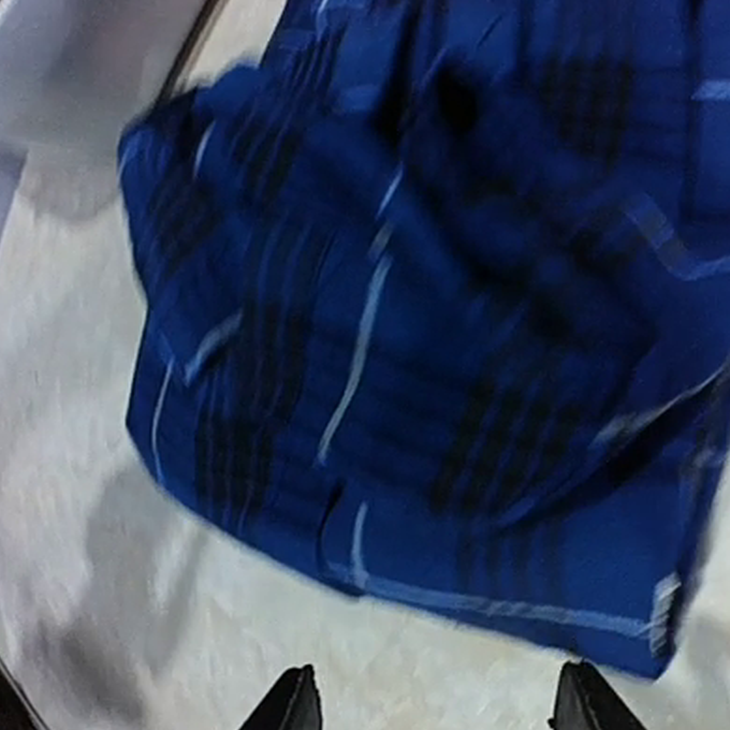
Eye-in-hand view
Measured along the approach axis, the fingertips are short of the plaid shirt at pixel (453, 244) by 10 cm.
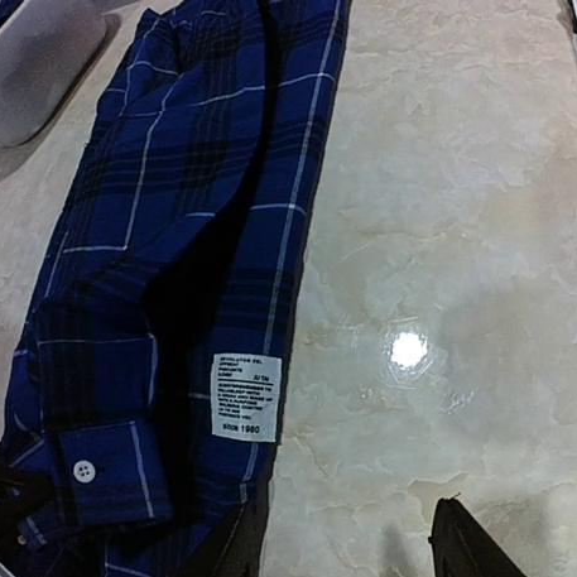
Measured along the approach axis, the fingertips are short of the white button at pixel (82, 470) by 7 cm.
